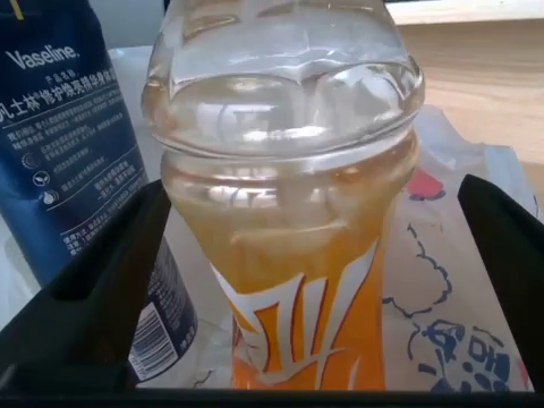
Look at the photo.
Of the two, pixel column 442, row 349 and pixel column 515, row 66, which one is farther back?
Pixel column 515, row 66.
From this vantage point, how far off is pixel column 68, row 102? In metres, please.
Approx. 0.14 metres.
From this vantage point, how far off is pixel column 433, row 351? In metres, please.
Approx. 0.19 metres.
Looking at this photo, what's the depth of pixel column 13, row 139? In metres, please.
Approx. 0.12 metres.
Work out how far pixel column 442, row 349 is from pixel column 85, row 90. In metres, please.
Approx. 0.21 metres.
